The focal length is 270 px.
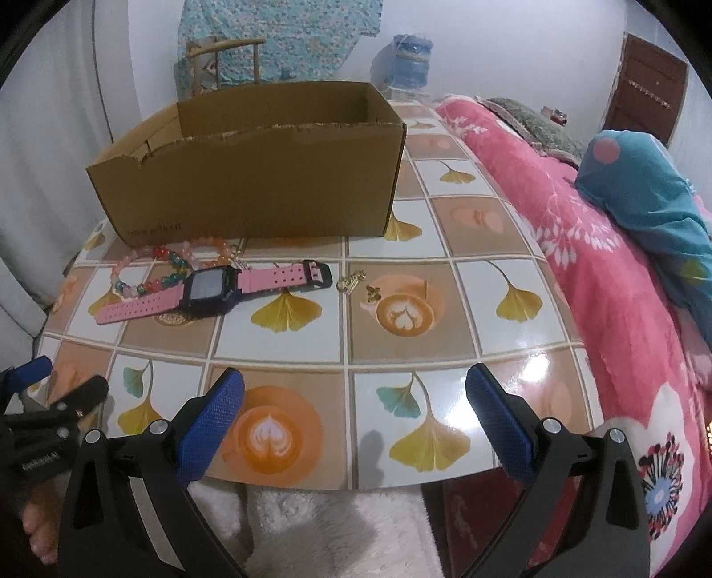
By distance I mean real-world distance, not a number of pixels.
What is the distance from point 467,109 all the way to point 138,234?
2.437ft

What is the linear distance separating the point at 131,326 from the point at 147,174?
0.137 meters

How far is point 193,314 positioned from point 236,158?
0.131 metres

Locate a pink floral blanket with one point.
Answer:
(600, 275)

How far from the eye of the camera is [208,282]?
205 millimetres

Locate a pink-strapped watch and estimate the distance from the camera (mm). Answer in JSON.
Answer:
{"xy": [209, 291], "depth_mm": 200}

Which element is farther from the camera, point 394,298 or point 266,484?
point 394,298

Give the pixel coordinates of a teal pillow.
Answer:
[645,196]

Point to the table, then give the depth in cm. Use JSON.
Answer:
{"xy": [445, 311], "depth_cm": 22.0}

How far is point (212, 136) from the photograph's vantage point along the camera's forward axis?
16.7 cm

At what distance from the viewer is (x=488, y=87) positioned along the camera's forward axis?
144.4cm

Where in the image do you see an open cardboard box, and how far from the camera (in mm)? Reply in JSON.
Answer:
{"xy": [266, 174], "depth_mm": 203}

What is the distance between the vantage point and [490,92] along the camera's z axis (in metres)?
1.480

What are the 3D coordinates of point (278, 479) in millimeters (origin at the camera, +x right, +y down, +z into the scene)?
(-46, 114, 138)

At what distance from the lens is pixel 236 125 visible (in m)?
0.359

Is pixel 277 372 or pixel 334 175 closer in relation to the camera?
pixel 277 372

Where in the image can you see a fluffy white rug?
[333, 534]

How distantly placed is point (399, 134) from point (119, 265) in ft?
1.023

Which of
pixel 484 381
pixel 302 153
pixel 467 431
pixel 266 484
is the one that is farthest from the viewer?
pixel 302 153

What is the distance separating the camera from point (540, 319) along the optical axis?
208 millimetres

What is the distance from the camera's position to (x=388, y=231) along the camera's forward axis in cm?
27.7

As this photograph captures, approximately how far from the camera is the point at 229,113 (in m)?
0.339

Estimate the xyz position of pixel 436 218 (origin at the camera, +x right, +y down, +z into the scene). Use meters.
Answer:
(0.093, -0.086, 0.289)
